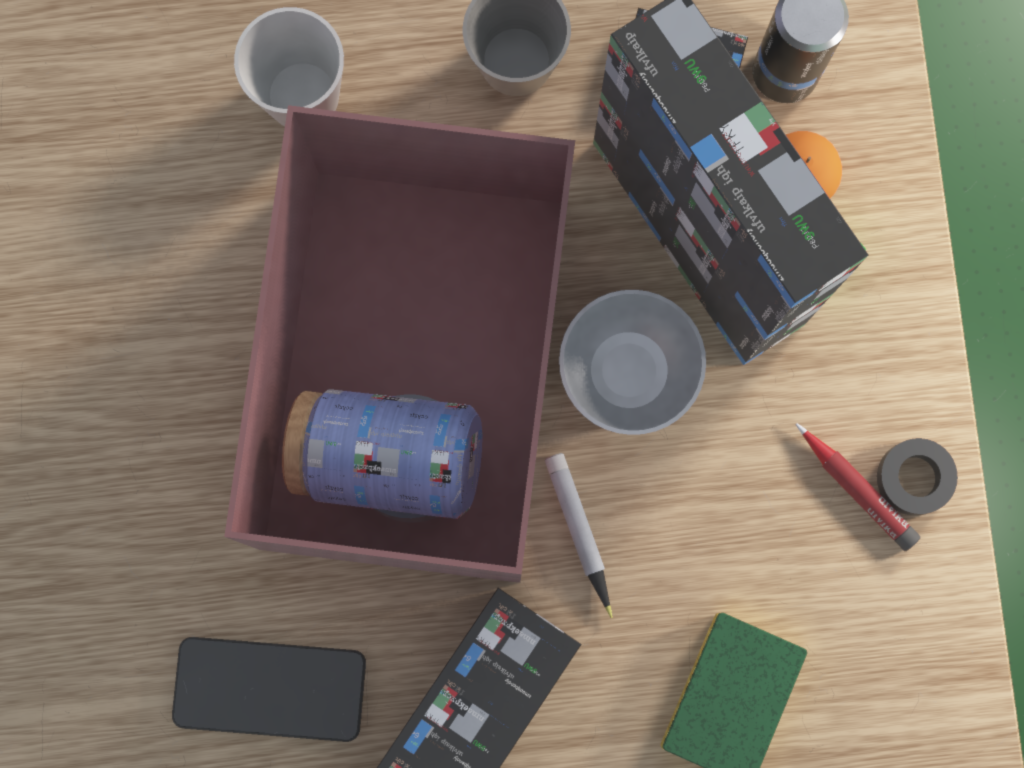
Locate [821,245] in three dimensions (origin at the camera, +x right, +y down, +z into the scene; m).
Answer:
(0.196, -0.088, 1.152)

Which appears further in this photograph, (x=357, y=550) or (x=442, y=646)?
(x=442, y=646)

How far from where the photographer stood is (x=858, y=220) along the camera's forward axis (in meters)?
1.422

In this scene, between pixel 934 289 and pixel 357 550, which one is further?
pixel 934 289

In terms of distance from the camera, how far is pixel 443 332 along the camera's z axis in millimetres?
1407

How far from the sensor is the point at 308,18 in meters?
1.358

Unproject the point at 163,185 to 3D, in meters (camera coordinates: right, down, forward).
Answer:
(-0.273, -0.155, 1.426)

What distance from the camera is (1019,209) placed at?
2.093 m

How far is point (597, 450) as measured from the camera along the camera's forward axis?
1.397m

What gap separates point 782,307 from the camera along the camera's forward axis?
46.63 inches

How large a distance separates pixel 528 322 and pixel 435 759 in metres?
0.340

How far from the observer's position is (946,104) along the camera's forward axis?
2110 mm

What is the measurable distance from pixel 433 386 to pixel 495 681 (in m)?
0.237

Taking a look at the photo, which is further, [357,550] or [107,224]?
[107,224]

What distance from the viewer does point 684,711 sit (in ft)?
4.405

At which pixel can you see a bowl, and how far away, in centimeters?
(632, 362), 140.2 centimeters

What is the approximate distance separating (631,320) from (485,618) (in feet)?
0.851

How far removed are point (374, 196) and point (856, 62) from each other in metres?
0.395
